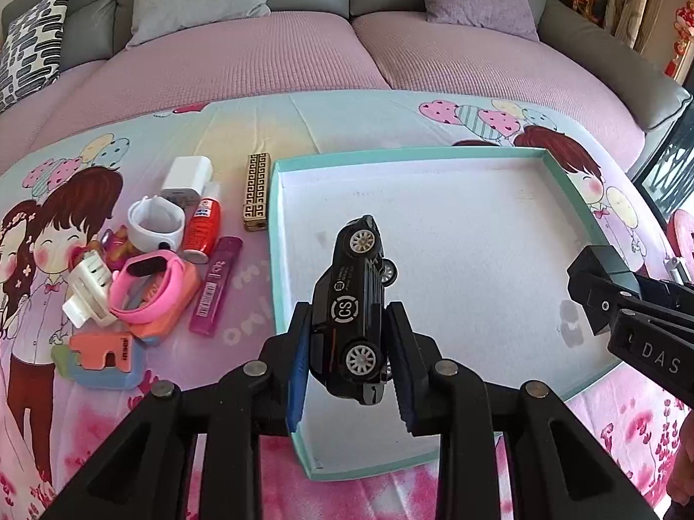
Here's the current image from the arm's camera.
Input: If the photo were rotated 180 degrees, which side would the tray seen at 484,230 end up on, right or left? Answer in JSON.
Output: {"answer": "left"}
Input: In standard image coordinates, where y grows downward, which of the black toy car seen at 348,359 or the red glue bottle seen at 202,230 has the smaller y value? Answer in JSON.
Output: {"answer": "the red glue bottle"}
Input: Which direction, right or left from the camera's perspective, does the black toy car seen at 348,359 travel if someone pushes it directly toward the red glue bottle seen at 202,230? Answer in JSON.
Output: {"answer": "left"}
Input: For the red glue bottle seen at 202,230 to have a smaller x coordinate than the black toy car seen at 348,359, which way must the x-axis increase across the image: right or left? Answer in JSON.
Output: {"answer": "right"}
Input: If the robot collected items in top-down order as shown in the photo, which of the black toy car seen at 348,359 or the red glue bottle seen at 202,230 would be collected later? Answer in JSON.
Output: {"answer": "the black toy car"}
